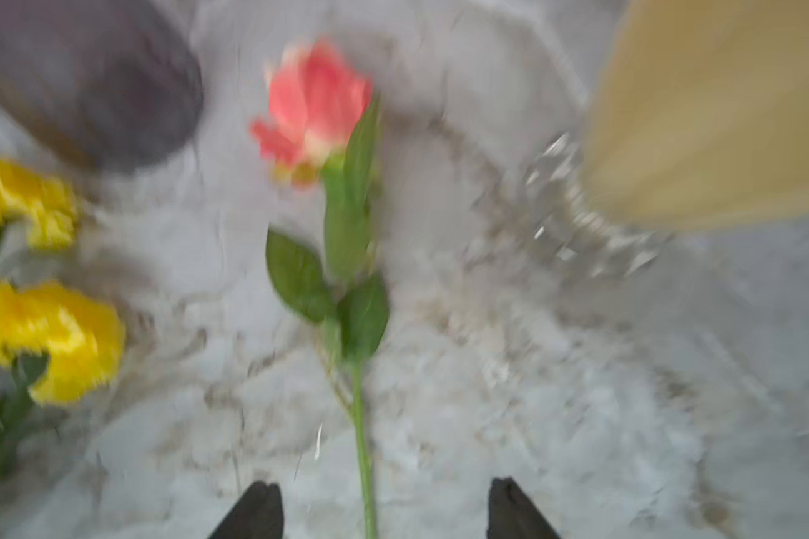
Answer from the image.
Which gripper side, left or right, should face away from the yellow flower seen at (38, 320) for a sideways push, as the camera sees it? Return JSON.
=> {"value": "right"}
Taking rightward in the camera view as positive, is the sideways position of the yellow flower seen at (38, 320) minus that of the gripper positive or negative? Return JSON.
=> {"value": "negative"}
